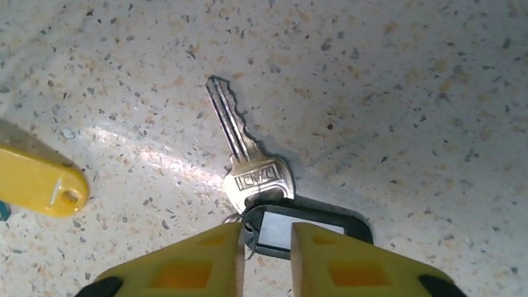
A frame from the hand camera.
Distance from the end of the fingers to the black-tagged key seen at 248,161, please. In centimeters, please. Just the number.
3.8
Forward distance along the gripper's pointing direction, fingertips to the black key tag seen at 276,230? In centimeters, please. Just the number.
2.9
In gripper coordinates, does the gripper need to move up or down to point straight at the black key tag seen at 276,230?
down
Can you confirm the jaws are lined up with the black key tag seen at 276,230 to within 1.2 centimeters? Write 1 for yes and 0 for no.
0
